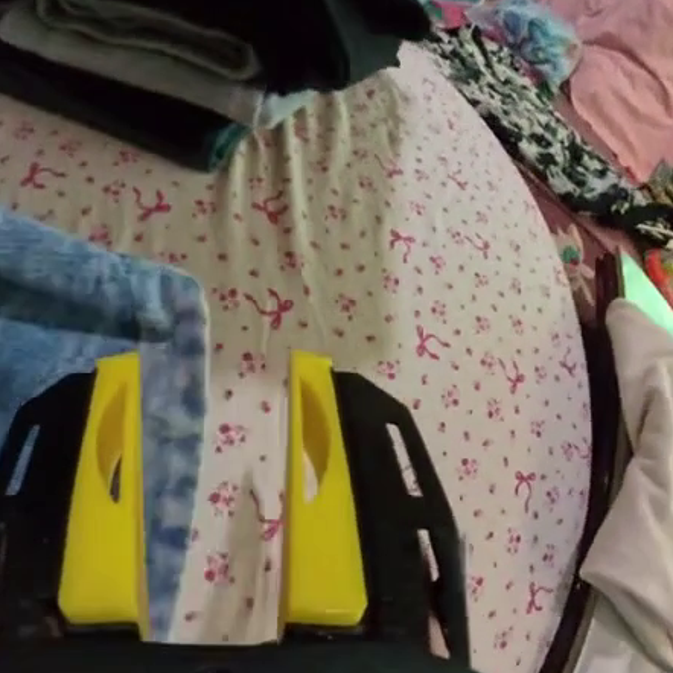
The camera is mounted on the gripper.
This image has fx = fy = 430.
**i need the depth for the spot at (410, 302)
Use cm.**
35.6

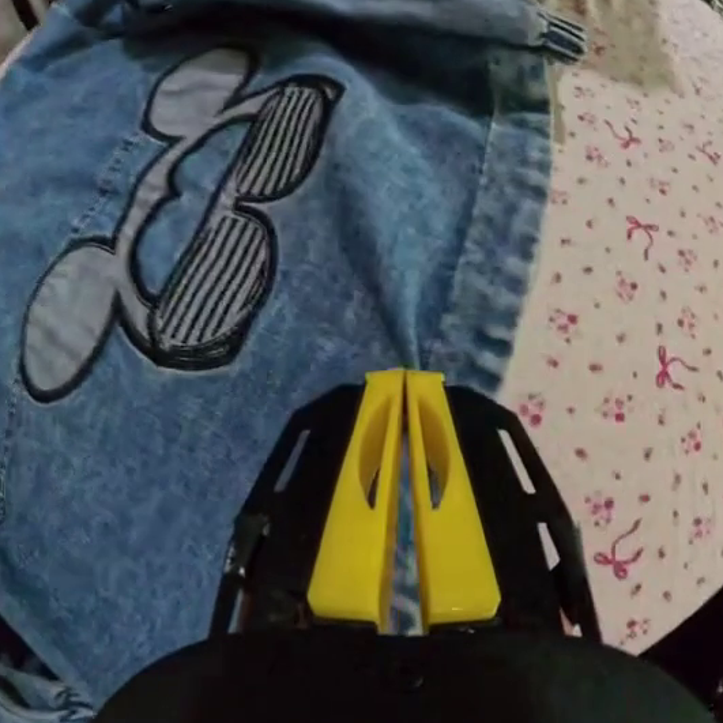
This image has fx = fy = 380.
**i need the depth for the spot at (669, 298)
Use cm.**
19.2

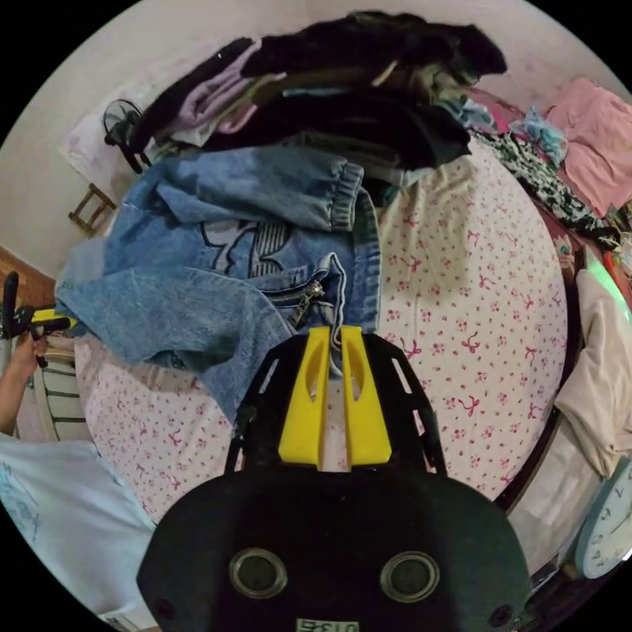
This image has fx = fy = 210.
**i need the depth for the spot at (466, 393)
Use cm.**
23.8

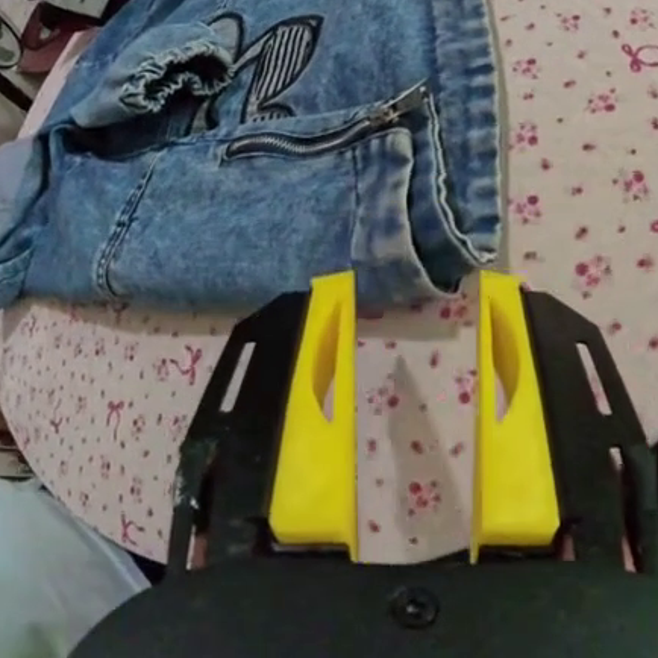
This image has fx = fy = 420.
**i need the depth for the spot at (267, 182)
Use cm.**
29.0

